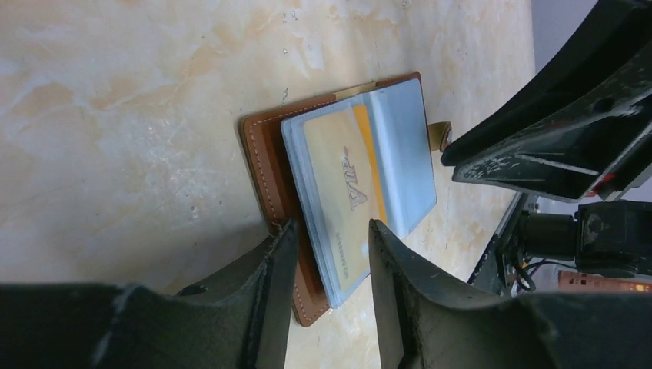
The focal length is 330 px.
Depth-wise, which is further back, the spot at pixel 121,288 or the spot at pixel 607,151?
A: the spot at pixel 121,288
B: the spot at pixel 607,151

B

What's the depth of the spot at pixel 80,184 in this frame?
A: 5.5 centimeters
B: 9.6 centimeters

B

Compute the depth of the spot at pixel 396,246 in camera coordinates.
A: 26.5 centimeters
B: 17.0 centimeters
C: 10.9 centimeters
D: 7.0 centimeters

C

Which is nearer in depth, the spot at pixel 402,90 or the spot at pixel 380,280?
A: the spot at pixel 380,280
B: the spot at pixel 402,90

A

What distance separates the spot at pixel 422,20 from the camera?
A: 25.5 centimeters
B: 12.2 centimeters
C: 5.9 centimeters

A

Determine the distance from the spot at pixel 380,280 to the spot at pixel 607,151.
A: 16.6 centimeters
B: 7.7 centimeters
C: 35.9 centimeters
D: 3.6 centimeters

A

